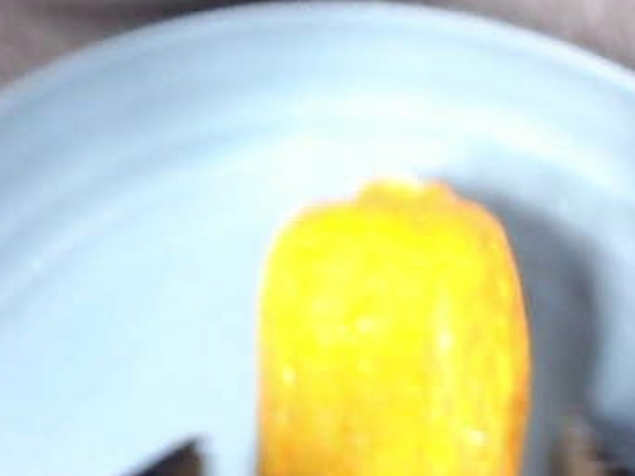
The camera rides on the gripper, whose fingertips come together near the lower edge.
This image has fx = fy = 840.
I need to center on the plate at column 25, row 315. Shift left or right? Reply in plain English.
Answer: Easy: left.
To aim at the plate at column 25, row 315, must I shift up or down in what my camera sees? Reply in plain English.
Answer: Up, in the camera frame.
how far do the fingers have to go forward to get to the plate at column 25, row 315
Report lengths in cm. Reply in plain English.
Answer: 2.9 cm along the approach axis.
